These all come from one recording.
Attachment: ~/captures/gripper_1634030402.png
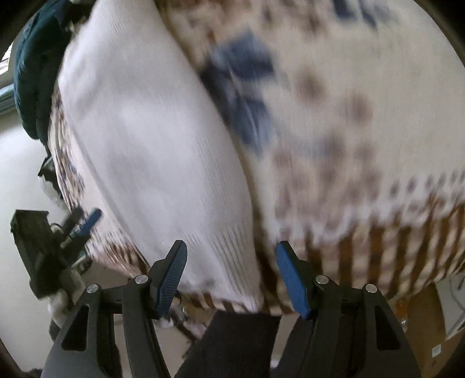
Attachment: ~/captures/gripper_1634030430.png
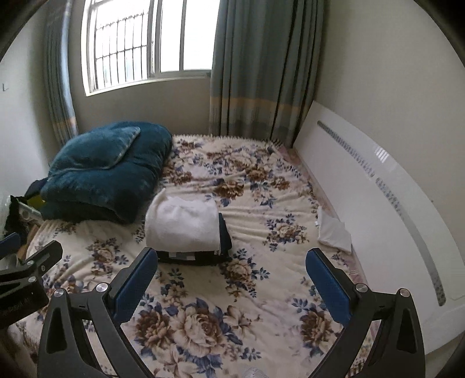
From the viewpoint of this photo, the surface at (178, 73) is 127 cm away.
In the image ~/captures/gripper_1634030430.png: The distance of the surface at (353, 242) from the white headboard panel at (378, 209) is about 23 cm.
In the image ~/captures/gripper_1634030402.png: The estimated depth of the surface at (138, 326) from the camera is 5 cm.
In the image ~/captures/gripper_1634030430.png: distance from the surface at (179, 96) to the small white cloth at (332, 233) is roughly 152 cm
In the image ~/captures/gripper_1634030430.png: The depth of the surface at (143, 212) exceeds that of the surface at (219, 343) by 34 cm.
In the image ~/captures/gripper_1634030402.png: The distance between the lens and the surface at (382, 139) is 10 cm.
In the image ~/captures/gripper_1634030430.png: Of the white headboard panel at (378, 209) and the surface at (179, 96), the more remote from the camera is the surface at (179, 96).
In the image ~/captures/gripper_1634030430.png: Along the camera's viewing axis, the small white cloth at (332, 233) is 79 cm out.
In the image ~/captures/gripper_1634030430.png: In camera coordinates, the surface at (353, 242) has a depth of 78 cm.
